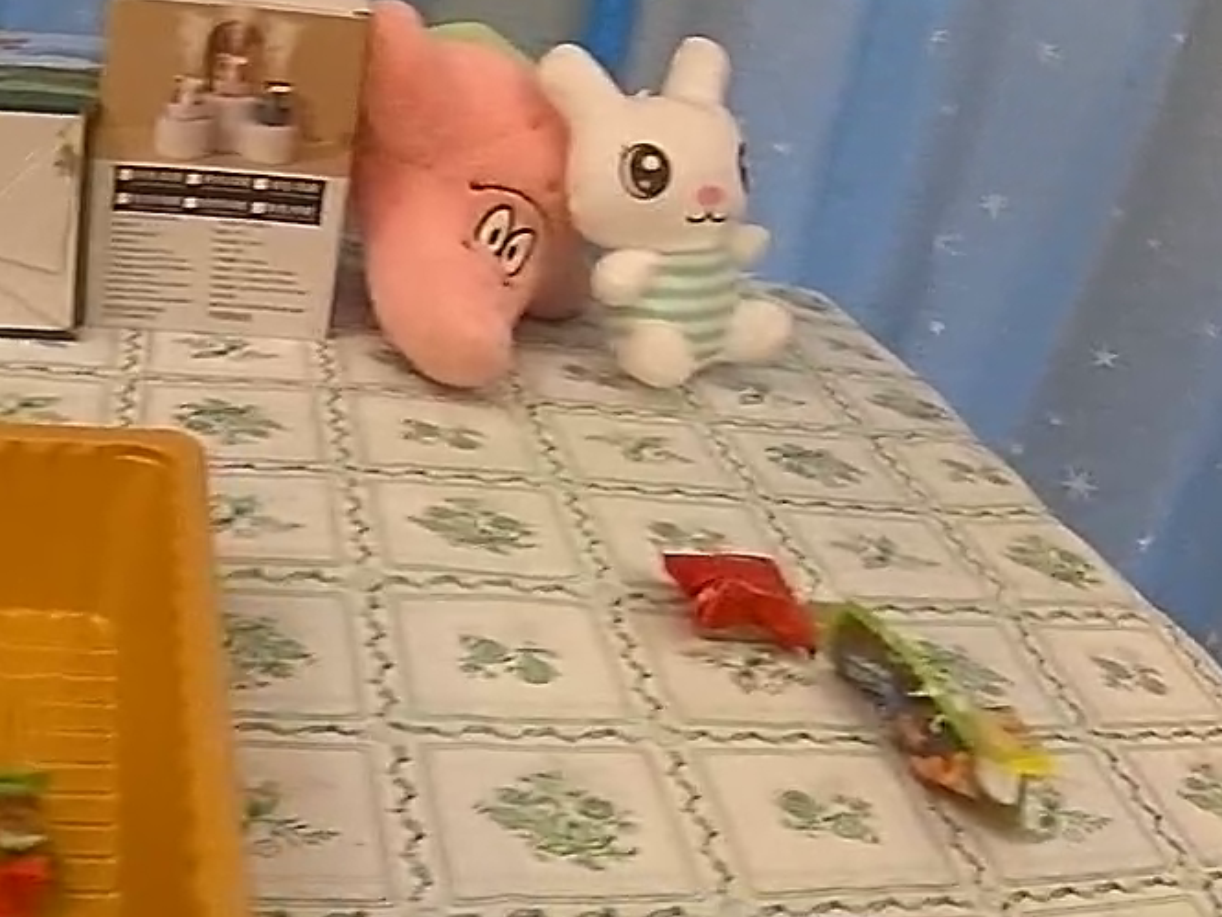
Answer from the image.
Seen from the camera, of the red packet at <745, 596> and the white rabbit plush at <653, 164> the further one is the white rabbit plush.
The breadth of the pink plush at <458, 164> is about 11.6cm.
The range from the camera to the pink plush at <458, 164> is 70.9cm.
